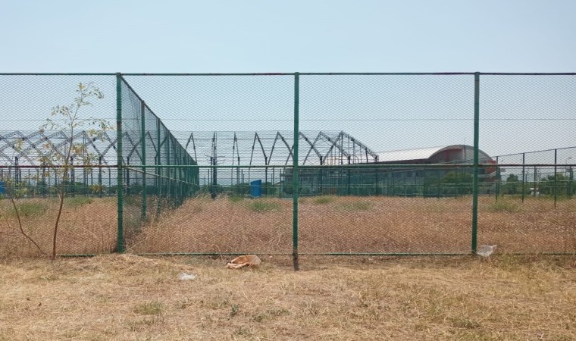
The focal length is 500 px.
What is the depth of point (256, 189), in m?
8.984
